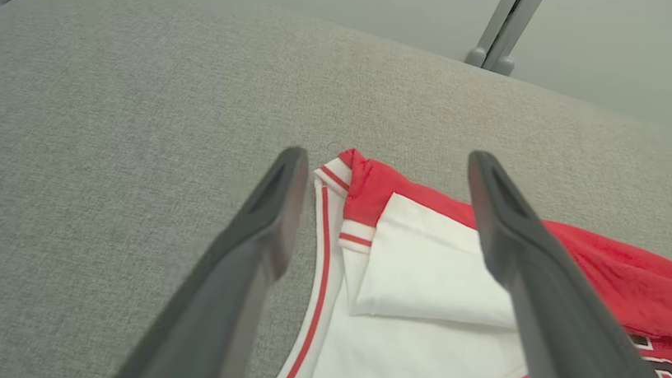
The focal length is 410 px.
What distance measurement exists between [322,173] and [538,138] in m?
0.253

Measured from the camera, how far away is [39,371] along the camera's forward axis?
0.200m

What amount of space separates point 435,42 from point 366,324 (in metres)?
0.748

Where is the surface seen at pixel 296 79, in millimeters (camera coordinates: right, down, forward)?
(-36, -101, 364)

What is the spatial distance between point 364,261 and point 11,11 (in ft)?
1.286

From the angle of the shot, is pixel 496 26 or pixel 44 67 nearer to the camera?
pixel 44 67

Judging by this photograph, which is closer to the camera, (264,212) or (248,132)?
(264,212)

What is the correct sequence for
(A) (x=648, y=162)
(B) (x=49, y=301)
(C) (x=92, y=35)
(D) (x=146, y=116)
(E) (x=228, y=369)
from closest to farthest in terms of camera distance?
(E) (x=228, y=369), (B) (x=49, y=301), (D) (x=146, y=116), (C) (x=92, y=35), (A) (x=648, y=162)

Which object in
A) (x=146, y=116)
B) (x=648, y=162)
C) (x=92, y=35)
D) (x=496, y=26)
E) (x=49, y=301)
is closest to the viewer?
(x=49, y=301)

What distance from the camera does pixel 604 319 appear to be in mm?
62

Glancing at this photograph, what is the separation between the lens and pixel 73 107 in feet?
0.960

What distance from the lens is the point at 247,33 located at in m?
0.402

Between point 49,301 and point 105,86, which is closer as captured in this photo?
point 49,301

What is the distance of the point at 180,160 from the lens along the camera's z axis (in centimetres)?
28.0

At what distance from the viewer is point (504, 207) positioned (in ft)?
0.272

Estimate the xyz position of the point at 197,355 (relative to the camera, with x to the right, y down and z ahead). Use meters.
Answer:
(-0.020, 0.024, 0.063)

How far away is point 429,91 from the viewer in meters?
0.406

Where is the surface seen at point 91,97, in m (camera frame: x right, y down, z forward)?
(-0.178, -0.067, 0.300)

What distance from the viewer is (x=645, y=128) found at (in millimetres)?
495

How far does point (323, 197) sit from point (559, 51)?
0.802 metres

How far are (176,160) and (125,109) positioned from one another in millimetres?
63

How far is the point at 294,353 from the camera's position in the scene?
0.735ft

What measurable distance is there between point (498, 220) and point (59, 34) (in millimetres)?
403
